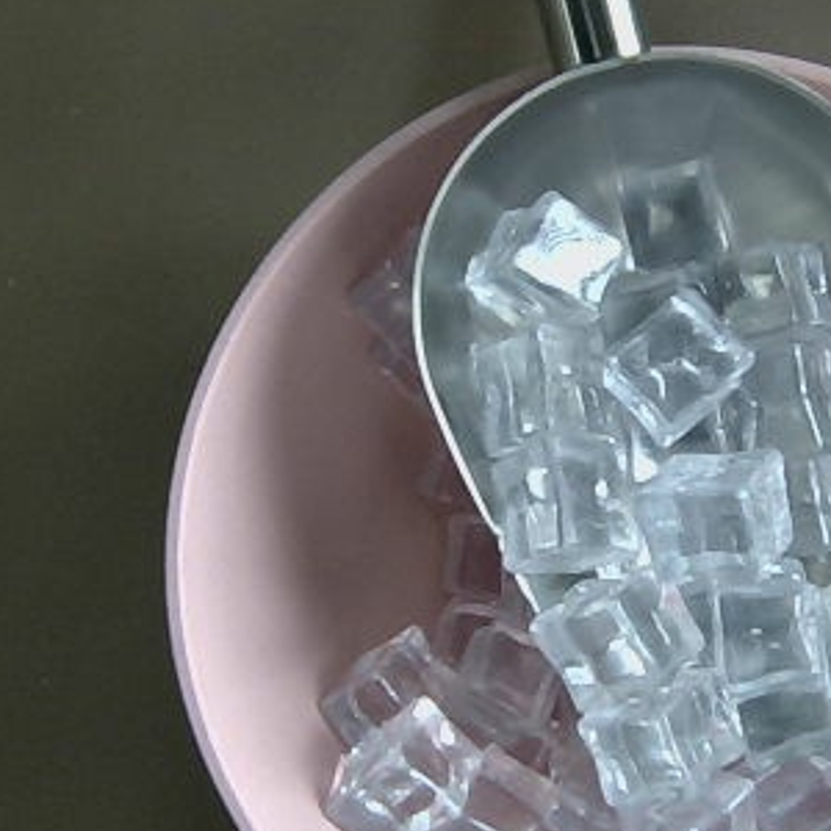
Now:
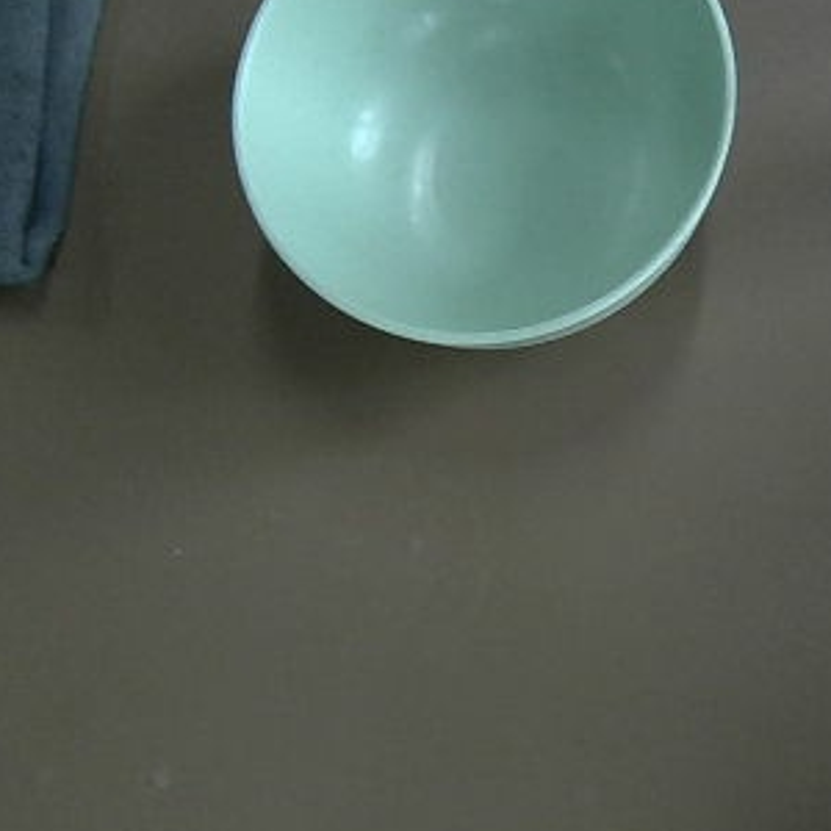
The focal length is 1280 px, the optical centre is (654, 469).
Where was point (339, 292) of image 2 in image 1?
out of view
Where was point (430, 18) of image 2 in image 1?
out of view
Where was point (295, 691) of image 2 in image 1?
out of view
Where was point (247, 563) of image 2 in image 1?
out of view
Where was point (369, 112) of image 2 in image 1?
out of view
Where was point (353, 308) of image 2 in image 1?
out of view
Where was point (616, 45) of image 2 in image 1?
out of view
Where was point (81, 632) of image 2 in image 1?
out of view
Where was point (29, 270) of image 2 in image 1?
out of view
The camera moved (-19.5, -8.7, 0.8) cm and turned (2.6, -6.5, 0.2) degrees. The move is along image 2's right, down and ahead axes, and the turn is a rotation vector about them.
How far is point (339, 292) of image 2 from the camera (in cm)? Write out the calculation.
In image 1: out of view, so can't triangulate
Estimated depth ≈ 33.4 cm
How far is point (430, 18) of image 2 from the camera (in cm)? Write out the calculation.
In image 1: out of view, so can't triangulate
Estimated depth ≈ 37.5 cm
